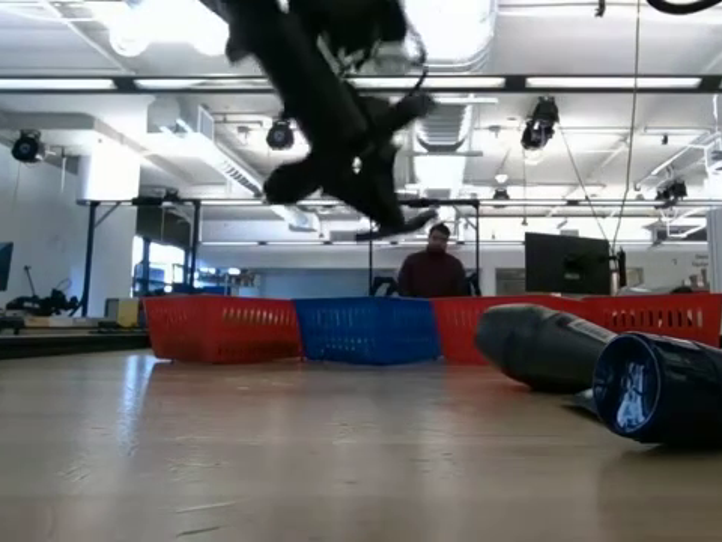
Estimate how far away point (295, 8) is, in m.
0.412
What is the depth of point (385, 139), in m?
0.427
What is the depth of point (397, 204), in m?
0.457
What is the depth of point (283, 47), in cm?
40.1
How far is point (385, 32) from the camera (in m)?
0.442
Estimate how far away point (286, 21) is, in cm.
40.1
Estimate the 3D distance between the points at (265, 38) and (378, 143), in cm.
12.3
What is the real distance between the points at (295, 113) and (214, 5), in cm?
13.1
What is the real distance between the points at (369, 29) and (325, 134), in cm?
10.1
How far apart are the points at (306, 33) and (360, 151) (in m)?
0.103
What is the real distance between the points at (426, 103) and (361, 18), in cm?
10.2
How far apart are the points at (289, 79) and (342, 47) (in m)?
0.071
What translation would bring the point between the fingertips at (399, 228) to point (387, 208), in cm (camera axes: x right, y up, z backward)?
-1.0, 1.6, 2.1
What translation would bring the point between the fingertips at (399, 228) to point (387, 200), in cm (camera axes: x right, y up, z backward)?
-0.9, 2.2, 2.4
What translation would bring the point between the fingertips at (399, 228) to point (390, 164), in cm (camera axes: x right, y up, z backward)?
-0.7, 5.7, 1.5
